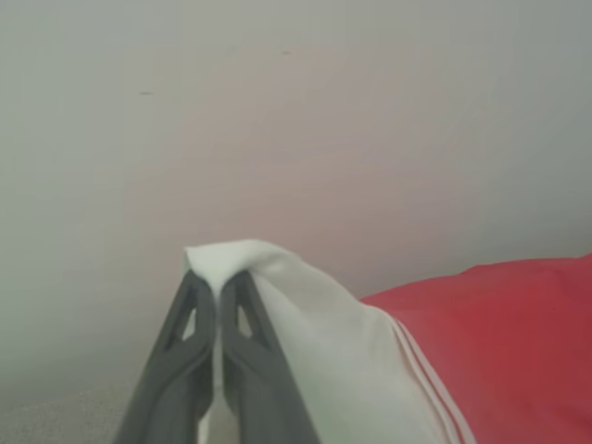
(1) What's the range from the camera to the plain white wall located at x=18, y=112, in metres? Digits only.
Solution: 0.329
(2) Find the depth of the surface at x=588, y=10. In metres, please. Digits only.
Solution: 0.446
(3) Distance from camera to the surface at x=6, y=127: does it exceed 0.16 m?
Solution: yes
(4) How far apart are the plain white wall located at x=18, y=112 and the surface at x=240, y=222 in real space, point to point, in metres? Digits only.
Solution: 0.208
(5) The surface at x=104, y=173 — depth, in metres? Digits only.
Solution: 0.371
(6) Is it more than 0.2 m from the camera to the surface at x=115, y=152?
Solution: yes
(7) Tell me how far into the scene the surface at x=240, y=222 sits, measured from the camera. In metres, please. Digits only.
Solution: 0.430
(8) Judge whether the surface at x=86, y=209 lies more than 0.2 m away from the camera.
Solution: yes
